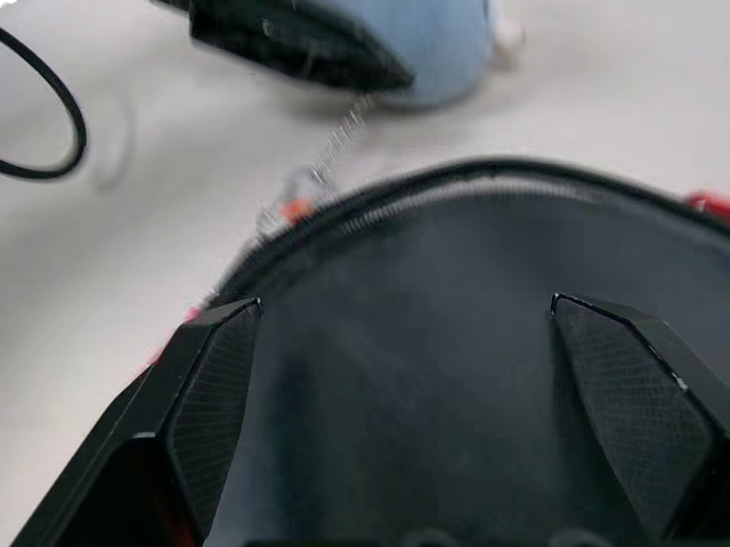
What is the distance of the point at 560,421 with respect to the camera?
0.097 metres

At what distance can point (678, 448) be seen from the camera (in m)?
0.064

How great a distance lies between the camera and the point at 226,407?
7.9 cm

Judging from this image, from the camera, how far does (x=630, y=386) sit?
2.97 inches

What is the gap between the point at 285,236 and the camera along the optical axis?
0.130 m

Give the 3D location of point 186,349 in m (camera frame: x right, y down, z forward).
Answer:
(-0.028, 0.012, 0.072)

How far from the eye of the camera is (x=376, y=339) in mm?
114

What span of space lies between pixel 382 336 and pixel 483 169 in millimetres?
67

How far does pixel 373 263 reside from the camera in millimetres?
129

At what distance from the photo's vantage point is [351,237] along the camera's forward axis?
13.3cm

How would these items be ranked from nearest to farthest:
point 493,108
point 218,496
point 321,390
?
point 218,496 → point 321,390 → point 493,108

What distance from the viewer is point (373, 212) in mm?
137

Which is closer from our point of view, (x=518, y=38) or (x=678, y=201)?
(x=678, y=201)

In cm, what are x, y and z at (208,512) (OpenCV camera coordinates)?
(-2.4, 3.7, 6.9)

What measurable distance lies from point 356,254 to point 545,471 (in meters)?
0.072

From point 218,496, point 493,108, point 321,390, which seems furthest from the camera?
point 493,108

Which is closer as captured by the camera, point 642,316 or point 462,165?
point 642,316

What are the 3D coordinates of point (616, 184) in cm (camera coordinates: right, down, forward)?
(7.9, -2.8, 13.7)

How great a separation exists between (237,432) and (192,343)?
2.1 cm

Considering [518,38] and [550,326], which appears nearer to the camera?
[550,326]

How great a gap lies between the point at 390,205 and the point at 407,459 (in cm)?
7.4

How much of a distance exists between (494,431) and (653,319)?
0.040 metres
